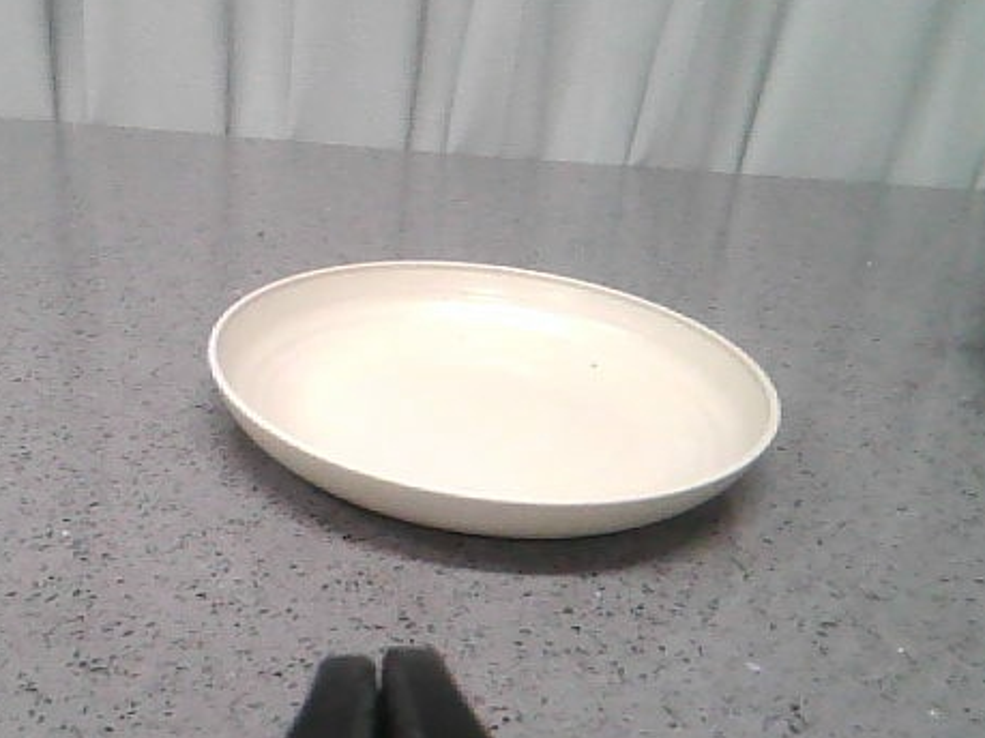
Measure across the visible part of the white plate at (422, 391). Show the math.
Real span: about 18.3 cm
Edges: (211, 365), (773, 435)
Span in pixels = sqrt((773 - 211)^2 + (435 - 365)^2) = 566 px
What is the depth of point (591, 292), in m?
0.447
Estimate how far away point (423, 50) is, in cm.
74.8
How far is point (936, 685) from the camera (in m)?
0.279
